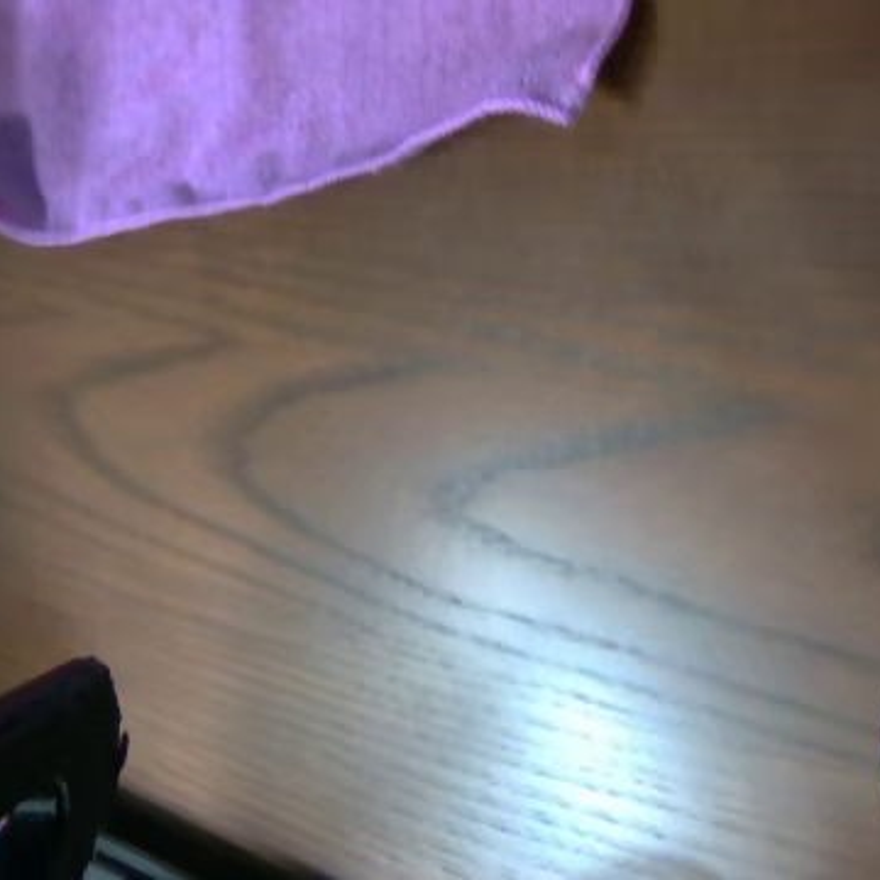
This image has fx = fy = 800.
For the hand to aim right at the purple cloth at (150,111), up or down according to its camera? up
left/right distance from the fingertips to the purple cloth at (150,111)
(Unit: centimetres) left 13.6 cm
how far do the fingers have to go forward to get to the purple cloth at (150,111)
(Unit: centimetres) 26.0 cm
